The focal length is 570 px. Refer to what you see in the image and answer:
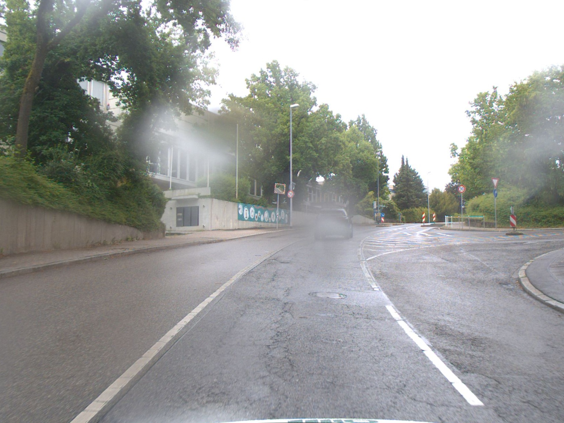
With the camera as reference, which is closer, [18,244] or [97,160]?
[18,244]

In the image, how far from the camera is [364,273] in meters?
14.6

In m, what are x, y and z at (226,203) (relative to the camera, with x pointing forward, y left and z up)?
(47.48, 4.58, 0.67)

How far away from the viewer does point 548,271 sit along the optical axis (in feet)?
43.9

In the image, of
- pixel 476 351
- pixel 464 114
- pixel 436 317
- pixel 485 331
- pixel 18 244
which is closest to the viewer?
pixel 476 351

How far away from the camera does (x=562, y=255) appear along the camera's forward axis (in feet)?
52.1

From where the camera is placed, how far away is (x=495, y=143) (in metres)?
62.0

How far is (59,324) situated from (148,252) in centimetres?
1306

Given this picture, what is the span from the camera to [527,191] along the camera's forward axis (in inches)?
1739

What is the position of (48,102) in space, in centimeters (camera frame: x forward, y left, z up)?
(2449, 989, 439)

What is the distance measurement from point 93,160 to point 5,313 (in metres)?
15.9

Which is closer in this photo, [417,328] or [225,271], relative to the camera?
[417,328]

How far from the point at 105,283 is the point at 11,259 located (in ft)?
17.1

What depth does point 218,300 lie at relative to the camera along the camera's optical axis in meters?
9.85

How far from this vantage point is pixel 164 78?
25.8 metres

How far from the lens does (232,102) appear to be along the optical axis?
2200 inches

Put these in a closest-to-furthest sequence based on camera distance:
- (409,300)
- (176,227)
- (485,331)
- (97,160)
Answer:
(485,331)
(409,300)
(97,160)
(176,227)

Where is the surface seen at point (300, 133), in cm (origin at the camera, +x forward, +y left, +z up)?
(5490, -180, 716)

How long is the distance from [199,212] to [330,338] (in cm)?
4008

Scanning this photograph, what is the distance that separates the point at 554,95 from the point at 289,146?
25161 millimetres

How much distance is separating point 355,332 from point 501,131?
1911 inches

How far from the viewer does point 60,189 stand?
64.4 feet

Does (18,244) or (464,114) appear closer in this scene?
(18,244)
